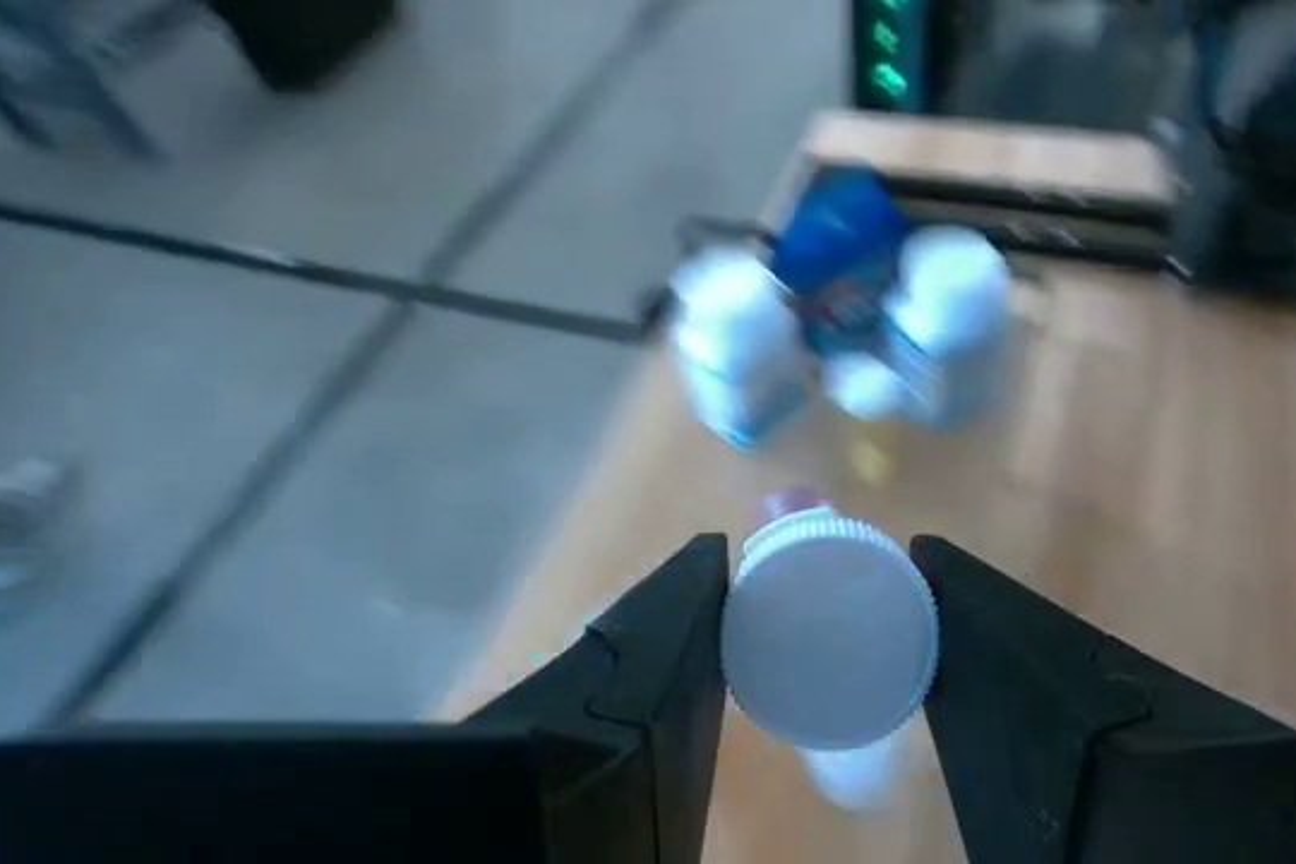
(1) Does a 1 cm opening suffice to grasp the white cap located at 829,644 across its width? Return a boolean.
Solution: false
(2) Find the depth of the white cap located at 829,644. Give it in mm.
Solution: ~89 mm
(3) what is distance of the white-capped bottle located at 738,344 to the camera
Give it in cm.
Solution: ~34.7 cm
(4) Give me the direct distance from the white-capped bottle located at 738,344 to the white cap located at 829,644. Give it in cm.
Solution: ~26.7 cm
